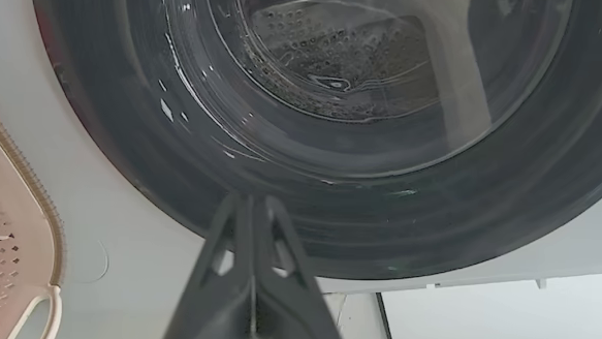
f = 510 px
> The spot at (240, 149) — depth?
41.6 centimetres
> I'd like the distance from the camera to the spot at (154, 110).
38.7 centimetres
> How distant is the spot at (479, 175) from the spot at (167, 178)?
23.6 centimetres
> Find the real distance, not the image one, between the spot at (50, 245) and the spot at (154, 110).
14.2 centimetres
> What's the range from the camera to the spot at (167, 178)?
40.0 centimetres
> the camera and the spot at (479, 175) less than 21 centimetres apart?
no
